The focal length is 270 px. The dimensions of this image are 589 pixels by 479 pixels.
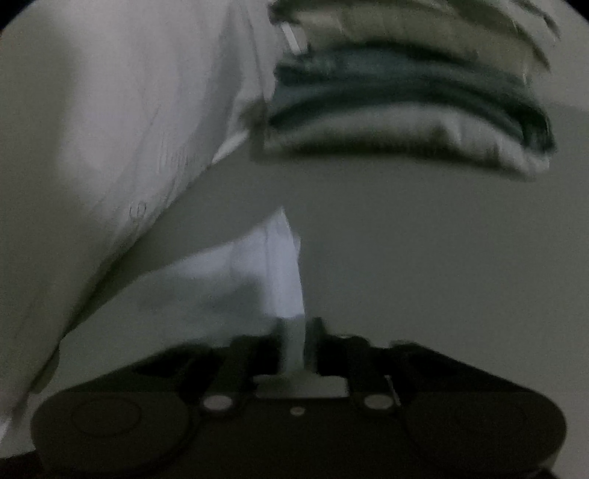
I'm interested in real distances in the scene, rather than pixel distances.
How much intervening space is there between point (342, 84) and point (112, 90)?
0.302 meters

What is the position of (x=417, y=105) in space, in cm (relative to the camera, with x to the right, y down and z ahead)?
(11.7, -14.9, 22.4)

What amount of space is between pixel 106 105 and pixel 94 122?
27mm

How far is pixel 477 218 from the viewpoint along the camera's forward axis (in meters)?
0.193

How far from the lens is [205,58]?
0.325 metres

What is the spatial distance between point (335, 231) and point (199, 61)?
34.1 cm

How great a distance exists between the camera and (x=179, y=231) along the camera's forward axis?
1.147 feet

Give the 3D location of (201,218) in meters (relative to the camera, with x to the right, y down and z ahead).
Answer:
(-0.131, -0.050, 0.348)

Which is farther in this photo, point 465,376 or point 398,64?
point 398,64

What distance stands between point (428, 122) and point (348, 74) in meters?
0.099

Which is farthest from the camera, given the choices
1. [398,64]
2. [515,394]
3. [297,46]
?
[297,46]

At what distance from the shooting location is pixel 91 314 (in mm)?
312

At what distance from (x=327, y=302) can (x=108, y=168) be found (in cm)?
33.5

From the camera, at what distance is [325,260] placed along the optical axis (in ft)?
0.731

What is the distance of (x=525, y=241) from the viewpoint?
0.528 feet

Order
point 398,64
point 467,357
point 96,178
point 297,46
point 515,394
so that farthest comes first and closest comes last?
1. point 297,46
2. point 96,178
3. point 398,64
4. point 467,357
5. point 515,394

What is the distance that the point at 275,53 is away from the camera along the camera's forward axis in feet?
1.346

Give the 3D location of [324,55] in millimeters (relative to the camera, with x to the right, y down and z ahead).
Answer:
(28, -226, 248)

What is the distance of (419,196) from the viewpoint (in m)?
0.234

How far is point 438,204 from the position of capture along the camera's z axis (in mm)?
218

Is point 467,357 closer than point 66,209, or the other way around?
point 467,357

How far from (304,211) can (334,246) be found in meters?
0.064

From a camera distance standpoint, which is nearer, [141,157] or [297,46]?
[141,157]
